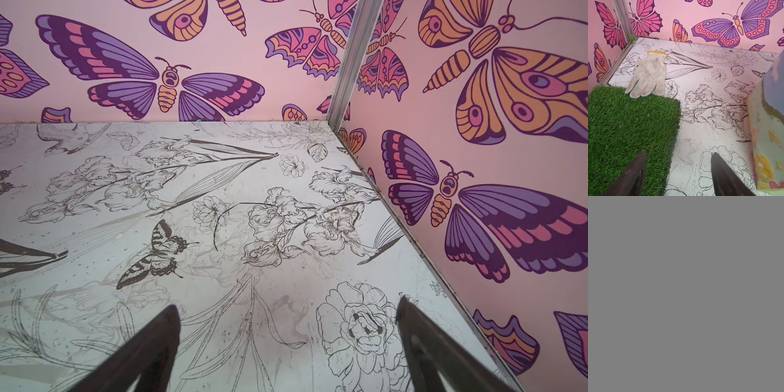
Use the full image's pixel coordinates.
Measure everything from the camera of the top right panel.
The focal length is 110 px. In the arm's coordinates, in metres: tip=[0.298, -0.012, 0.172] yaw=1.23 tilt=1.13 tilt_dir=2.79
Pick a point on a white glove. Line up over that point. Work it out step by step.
White glove: pixel (647, 76)
Going straight down, the gripper lands at: (674, 175)
Error right in the image ≈ -0.091 m
Error up in the image ≈ 0.252 m
Image right, in the arm's axes = (cos(yaw), sin(yaw)) = (cos(1.23), sin(1.23)) = (0.334, 0.942)
Image up, in the arm's axes = (-sin(yaw), cos(yaw)) = (-0.942, 0.334)
Move = error right × image right + error up × image up = -0.091 × (0.334, 0.942) + 0.252 × (-0.942, 0.334) = (-0.268, -0.002) m
Goal = tip + move = (0.298, -0.012) + (-0.268, -0.002) = (0.030, -0.014) m
Distance to move = √((-0.268)² + (-0.002)²) = 0.268 m
Lined up already (within 0.02 m)? 0.268 ≥ 0.02, so no
